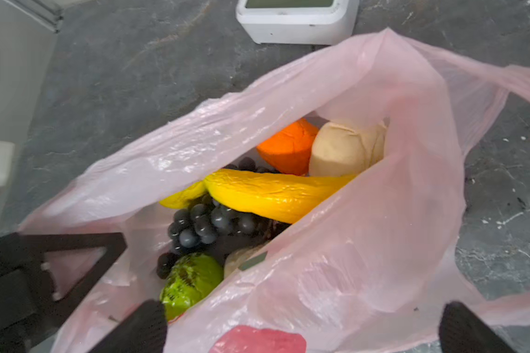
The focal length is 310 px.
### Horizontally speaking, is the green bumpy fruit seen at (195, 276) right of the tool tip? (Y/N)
N

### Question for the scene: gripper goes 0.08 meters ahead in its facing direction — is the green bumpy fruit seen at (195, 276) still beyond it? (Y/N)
Y

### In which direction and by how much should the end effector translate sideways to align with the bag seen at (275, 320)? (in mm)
Left 14 millimeters

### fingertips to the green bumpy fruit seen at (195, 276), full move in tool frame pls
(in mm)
Left 94 millimeters; down 141 millimeters; forward 134 millimeters

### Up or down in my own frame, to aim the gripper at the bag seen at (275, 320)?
Down

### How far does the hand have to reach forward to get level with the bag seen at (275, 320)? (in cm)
~4.7 centimeters

